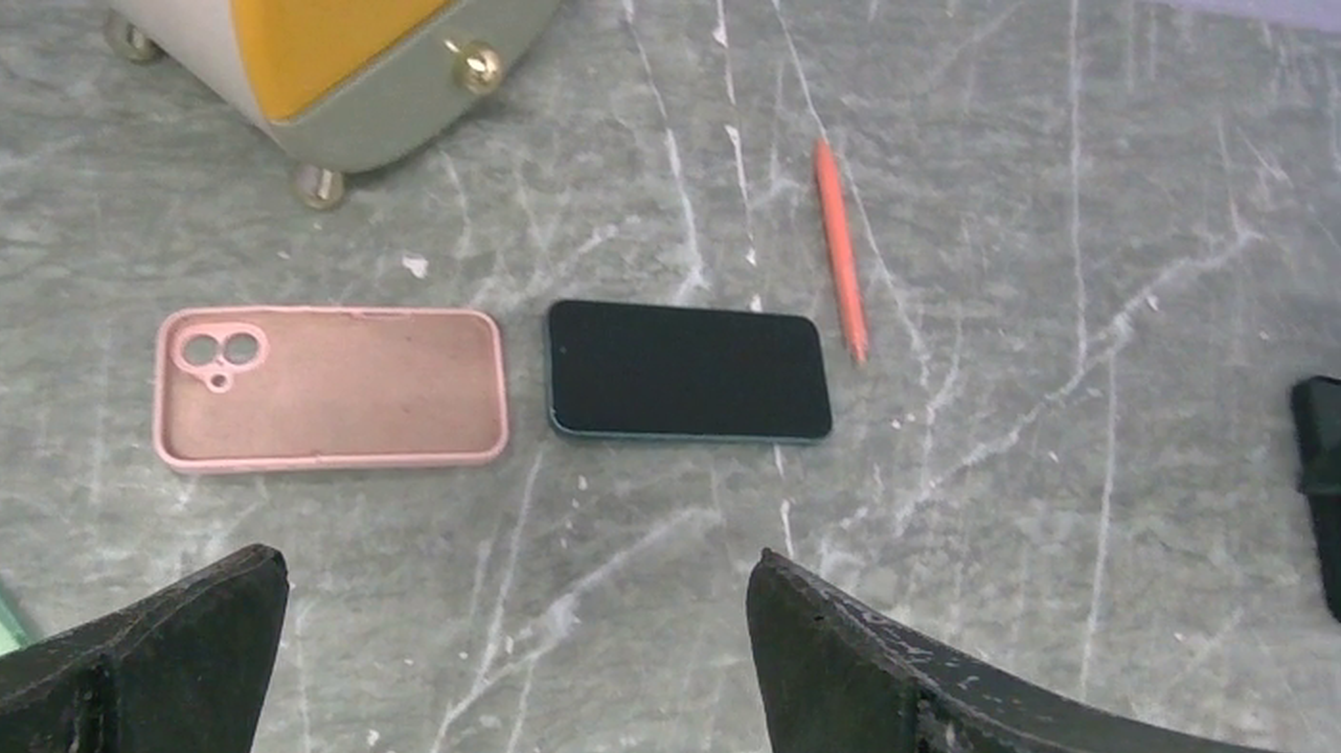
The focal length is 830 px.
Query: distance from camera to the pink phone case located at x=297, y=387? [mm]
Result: Estimated at 375 millimeters.
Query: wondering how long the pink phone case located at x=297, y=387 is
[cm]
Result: 15.5 centimeters end to end.
